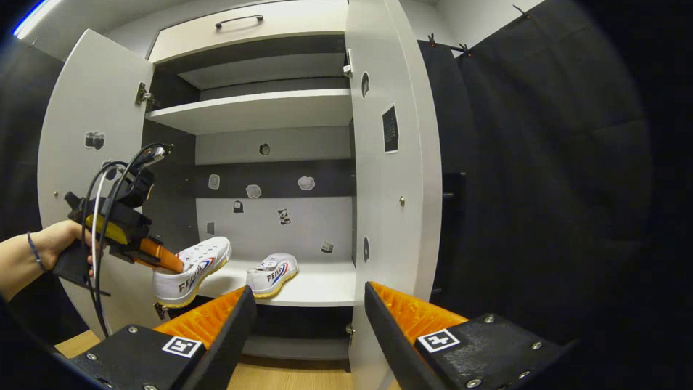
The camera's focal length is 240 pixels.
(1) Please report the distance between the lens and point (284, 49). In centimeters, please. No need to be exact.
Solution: 41 centimeters.
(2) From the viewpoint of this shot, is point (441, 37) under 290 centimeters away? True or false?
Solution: True.
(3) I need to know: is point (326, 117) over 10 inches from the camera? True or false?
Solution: True.
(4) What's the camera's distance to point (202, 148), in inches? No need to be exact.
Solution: 23 inches.
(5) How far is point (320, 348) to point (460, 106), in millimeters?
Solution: 1115 millimeters.
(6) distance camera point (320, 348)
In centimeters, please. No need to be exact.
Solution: 44 centimeters.
